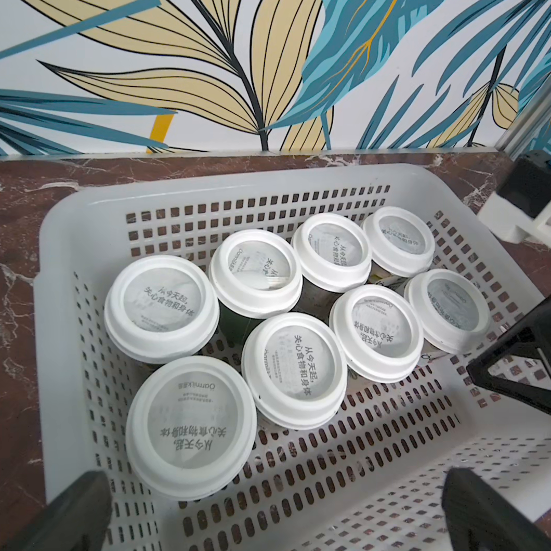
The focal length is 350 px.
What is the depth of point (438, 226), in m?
0.349
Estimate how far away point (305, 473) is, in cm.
26.6
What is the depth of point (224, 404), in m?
0.206
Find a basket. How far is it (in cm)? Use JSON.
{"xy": [326, 522], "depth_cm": 24.7}
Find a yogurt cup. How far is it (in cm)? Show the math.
Location: (191, 415)
Endpoints: (134, 399), (248, 456)
Span in pixels = √((248 − 134)² + (456 − 399)²) = 127 px
True span ≈ 6.9 cm
Distance = focal length × true span ÷ span in pixels = 350 × 6.9 ÷ 127 = 19.0 cm
